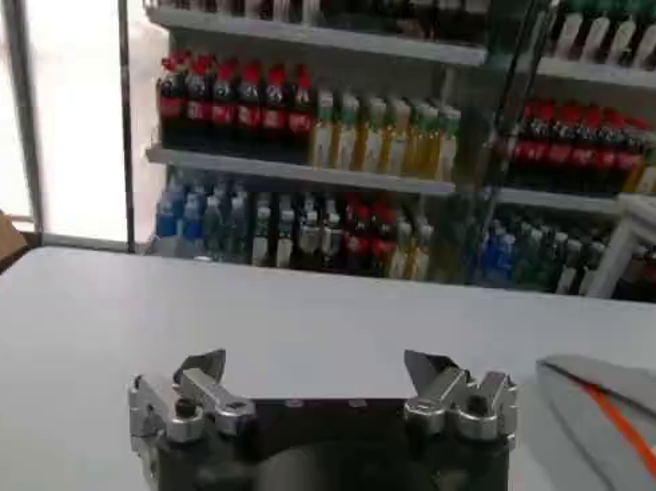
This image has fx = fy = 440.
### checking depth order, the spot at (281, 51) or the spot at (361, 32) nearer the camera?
The spot at (361, 32)

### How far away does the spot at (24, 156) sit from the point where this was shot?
About 1.77 metres

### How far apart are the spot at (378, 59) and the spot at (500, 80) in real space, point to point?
About 0.49 metres

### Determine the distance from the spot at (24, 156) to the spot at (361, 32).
About 1.51 metres

